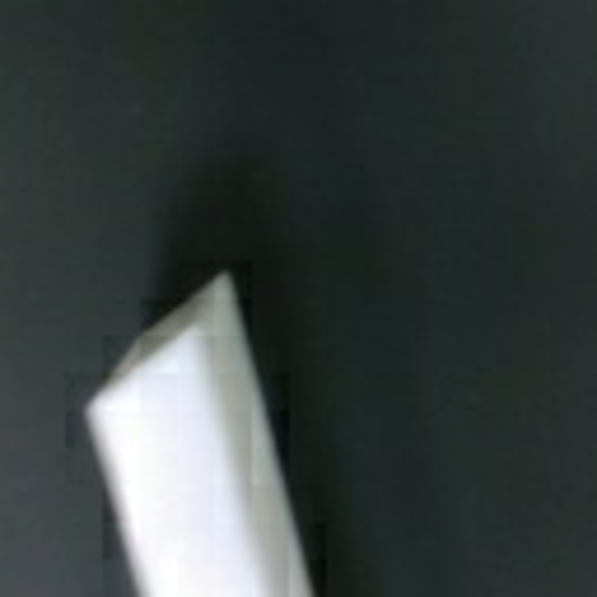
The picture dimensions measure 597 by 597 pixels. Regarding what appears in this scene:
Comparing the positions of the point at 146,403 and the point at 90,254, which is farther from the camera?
the point at 90,254

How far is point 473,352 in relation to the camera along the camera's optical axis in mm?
159

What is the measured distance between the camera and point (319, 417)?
16.4 centimetres

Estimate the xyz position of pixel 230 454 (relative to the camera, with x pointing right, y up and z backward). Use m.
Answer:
(-0.012, -0.016, -0.135)

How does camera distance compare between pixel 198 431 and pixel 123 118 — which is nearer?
pixel 198 431

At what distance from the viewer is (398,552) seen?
6.52 inches

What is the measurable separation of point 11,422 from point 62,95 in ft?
0.139

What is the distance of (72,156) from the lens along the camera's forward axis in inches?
6.36

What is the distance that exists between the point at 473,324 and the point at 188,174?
0.064 meters

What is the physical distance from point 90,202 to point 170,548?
0.050 metres

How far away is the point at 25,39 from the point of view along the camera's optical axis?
6.28 inches

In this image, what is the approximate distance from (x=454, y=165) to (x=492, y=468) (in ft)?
0.129

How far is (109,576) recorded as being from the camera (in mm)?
171

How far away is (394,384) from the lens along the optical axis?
161 millimetres

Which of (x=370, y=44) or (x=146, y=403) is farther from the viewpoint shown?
(x=370, y=44)

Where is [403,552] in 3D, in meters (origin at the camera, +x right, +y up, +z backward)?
(0.024, -0.032, -0.166)

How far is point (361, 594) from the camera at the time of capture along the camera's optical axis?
6.59 inches

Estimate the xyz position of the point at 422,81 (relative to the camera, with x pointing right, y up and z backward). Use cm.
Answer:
(2.6, 2.6, -15.4)

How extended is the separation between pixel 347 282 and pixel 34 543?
0.077m

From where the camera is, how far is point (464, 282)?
158 mm
